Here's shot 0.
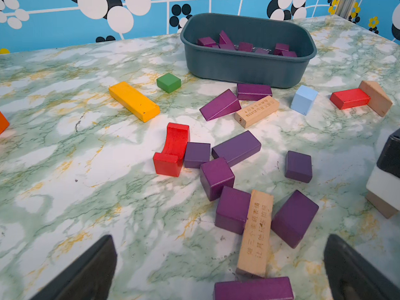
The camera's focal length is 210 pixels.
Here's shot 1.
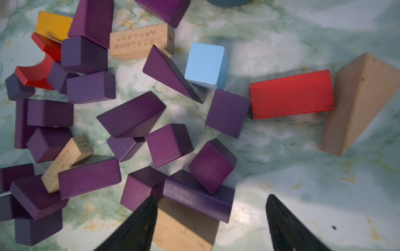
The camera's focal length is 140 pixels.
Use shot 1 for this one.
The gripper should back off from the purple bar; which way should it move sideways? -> right
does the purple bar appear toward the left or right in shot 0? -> right
